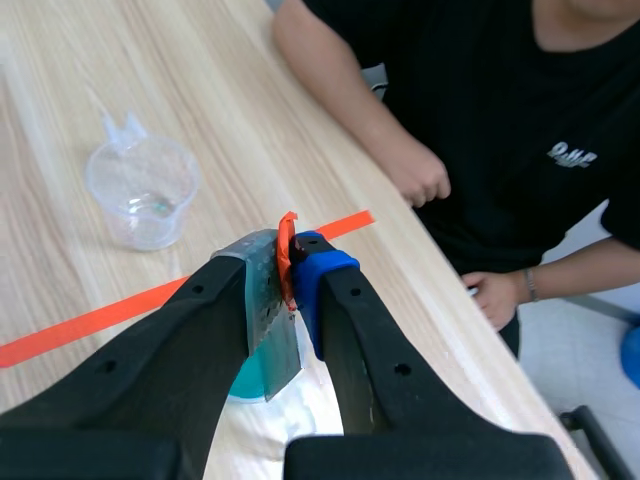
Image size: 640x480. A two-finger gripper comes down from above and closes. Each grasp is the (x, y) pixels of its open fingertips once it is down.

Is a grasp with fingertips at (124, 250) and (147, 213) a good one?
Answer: Yes

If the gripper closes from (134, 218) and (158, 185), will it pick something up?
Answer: No

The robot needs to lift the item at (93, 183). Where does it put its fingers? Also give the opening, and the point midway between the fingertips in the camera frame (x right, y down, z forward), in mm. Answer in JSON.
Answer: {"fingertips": [[178, 181], [206, 180]], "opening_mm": 28, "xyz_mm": [-137, -59, 402]}

